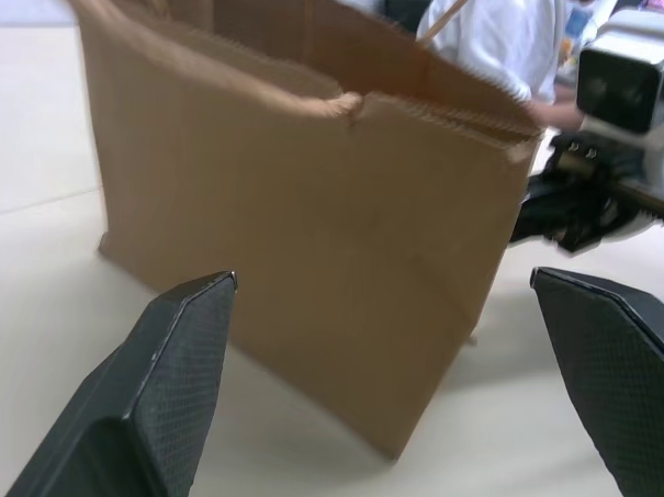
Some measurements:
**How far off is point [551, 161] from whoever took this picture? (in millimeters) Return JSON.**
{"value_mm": 239}

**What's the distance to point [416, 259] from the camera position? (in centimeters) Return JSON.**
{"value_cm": 14}

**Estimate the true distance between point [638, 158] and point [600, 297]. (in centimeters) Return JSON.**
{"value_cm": 19}

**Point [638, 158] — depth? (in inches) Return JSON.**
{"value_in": 9}

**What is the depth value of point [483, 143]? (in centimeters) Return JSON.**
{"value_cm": 12}

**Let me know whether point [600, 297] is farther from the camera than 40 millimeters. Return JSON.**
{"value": true}

